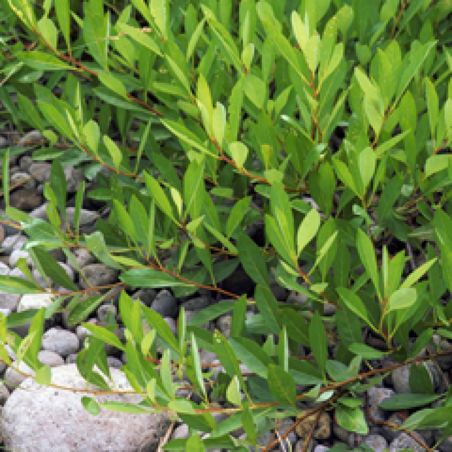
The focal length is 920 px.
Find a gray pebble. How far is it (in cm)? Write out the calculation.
Position in the image: (60, 341)
Endpoints: (42, 337), (78, 345)
Apparent span = √((78 - 42)² + (345 - 337)²) = 37 px
Real span ≈ 3.2 cm
Distance from the camera = focal length × real span / apparent span = 920 × 3.2 / 37 = 79.6 cm
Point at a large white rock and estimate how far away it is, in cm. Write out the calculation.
Position in the image: (35, 301)
Endpoints: (17, 306), (52, 298)
Apparent span = √((52 - 17)² + (306 - 298)²) = 36 px
Real span ≈ 3.2 cm
Distance from the camera = focal length × real span / apparent span = 920 × 3.2 / 36 = 81.8 cm
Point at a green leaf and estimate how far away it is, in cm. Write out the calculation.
Position in the image: (151, 279)
Endpoints: (120, 276), (191, 284)
Apparent span = √((191 - 120)² + (284 - 276)²) = 71 px
Real span ≈ 5.6 cm
Distance from the camera = focal length × real span / apparent span = 920 × 5.6 / 71 = 72.6 cm
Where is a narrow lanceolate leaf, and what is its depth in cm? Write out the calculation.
Position in the image: (368, 258)
Endpoints: (359, 229), (380, 297)
Apparent span = √((380 - 359)² + (297 - 229)²) = 71 px
Real span ≈ 4.9 cm
Distance from the camera = focal length × real span / apparent span = 920 × 4.9 / 71 = 63.5 cm
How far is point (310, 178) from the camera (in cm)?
72.3
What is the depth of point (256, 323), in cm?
70.5
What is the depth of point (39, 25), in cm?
77.4
